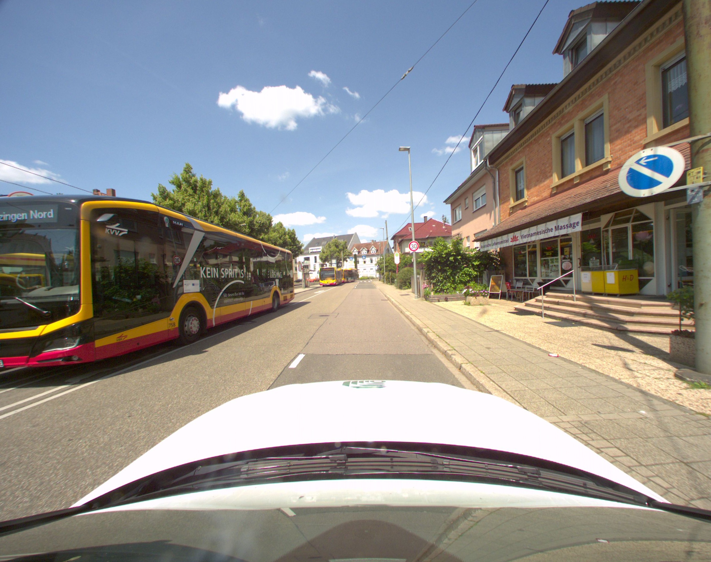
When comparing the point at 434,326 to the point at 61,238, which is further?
the point at 434,326

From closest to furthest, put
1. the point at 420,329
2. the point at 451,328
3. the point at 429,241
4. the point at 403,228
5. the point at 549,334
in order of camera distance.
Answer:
the point at 549,334
the point at 451,328
the point at 420,329
the point at 429,241
the point at 403,228

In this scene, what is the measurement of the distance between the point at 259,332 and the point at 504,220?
12.2 m

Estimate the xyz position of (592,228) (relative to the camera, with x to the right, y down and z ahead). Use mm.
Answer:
(7678, -1668, 8806)

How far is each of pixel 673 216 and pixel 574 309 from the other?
10.3ft

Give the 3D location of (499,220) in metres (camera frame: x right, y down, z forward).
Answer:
(7.59, -3.17, 14.47)

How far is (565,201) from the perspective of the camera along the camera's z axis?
8.60 metres

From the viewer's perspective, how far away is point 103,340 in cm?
443

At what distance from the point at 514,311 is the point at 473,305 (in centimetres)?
203

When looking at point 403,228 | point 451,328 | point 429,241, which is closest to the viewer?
point 451,328

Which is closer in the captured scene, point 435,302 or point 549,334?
point 549,334

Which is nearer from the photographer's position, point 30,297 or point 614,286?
point 30,297

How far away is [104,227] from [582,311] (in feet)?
34.5

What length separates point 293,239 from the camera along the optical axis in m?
58.3

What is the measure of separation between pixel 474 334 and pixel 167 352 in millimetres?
6995

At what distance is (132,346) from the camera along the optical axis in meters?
4.96

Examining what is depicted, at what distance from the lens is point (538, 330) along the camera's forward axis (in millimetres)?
6285

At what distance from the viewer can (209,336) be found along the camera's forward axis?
7.48 meters

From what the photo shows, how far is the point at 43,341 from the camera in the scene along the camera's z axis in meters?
4.00

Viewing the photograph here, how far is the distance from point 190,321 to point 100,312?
88.5 inches

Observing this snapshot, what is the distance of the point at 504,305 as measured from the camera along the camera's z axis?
10905mm

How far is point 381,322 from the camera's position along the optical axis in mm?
9177

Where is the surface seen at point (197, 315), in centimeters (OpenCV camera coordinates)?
(-431, 93, 703)
